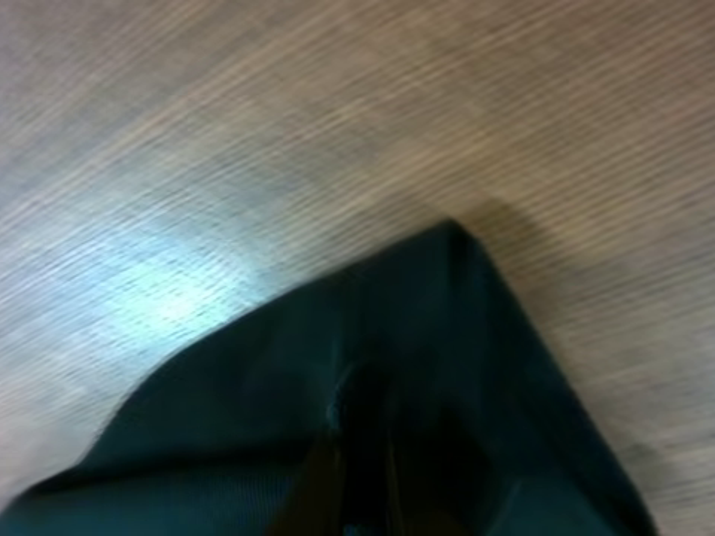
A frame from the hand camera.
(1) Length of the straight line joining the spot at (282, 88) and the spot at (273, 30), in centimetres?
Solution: 1.6 cm
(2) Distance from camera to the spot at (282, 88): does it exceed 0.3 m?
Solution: no
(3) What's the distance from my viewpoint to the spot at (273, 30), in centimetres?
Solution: 13.3 cm
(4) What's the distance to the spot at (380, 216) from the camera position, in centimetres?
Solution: 13.4 cm
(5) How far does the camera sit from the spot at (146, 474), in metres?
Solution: 0.173 m
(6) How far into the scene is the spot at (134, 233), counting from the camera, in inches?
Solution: 6.2 in
